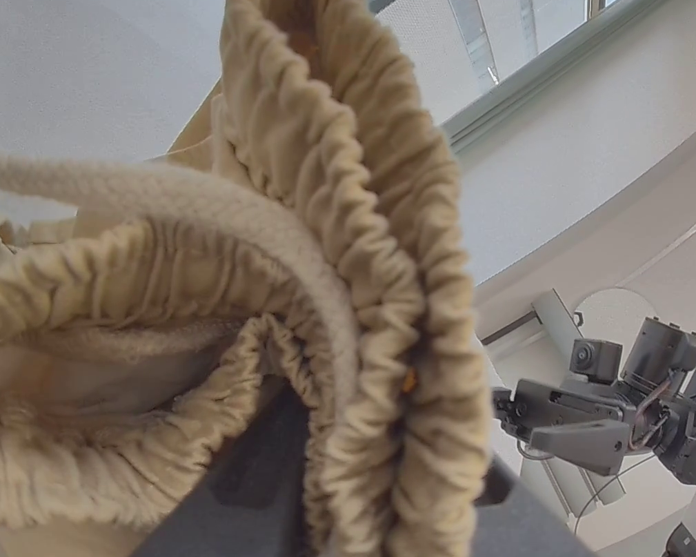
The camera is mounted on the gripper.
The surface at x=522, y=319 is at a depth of 2.4 m.
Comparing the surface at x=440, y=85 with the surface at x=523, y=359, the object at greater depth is the surface at x=523, y=359.
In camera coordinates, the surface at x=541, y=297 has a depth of 2.3 m.
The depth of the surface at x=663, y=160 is 1.5 m.
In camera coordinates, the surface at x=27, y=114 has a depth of 0.2 m.
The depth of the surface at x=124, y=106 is 0.3 m.
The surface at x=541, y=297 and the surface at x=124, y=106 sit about 2.6 m from each other.
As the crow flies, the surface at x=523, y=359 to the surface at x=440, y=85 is 2.0 m.
